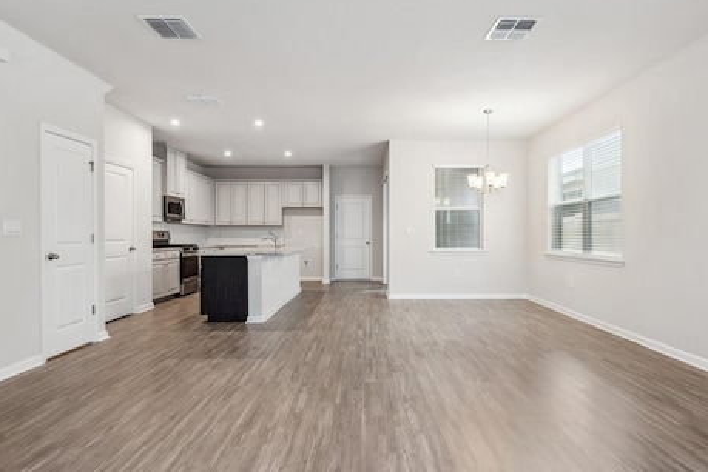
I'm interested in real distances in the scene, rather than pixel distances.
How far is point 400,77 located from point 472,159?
3.18m

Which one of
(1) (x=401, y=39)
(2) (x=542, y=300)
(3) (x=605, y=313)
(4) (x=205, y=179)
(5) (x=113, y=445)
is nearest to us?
(5) (x=113, y=445)

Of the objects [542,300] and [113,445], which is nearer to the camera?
[113,445]

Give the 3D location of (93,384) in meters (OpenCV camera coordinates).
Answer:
(-1.95, 1.11, 3.05)

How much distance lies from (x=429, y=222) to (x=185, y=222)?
4.83 meters

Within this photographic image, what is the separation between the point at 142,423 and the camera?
2406 millimetres

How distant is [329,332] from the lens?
4.54 metres

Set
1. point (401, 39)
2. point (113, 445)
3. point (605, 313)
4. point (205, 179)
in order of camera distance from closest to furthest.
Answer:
point (113, 445) < point (401, 39) < point (605, 313) < point (205, 179)

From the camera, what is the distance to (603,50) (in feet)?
11.2

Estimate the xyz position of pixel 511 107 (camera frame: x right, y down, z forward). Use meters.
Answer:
(2.02, -1.65, 4.99)

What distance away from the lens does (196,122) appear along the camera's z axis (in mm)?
5825

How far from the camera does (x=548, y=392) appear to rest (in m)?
2.76

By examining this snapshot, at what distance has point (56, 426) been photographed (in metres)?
2.40

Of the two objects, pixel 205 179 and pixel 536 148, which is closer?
pixel 536 148

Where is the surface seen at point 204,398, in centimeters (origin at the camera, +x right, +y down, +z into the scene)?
(-102, 111, 275)

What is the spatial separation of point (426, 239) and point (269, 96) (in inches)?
139

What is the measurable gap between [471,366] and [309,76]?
10.5ft

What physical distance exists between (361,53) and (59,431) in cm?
350

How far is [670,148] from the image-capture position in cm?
355

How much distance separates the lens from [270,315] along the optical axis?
5.50m

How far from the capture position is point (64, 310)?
380cm

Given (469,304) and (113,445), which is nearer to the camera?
(113,445)

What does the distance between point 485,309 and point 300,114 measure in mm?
3861
